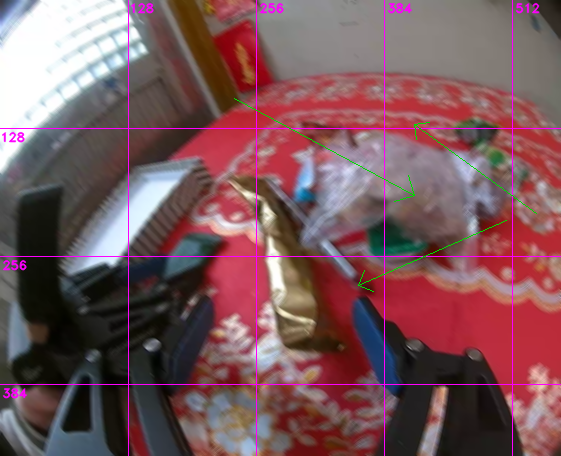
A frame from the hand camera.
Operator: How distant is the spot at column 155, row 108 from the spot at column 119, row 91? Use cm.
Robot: 14.1 cm.
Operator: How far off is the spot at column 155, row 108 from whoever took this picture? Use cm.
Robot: 55.2 cm.
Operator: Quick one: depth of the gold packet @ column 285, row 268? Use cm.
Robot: 13.4 cm.
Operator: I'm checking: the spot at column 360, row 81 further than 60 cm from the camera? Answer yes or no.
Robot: No.
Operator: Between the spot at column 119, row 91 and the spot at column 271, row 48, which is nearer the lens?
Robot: The spot at column 119, row 91.
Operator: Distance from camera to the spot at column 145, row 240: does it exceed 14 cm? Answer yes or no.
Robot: Yes.
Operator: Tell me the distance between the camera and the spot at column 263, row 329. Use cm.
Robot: 14.4 cm.
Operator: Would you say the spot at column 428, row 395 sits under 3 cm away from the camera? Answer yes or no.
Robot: No.
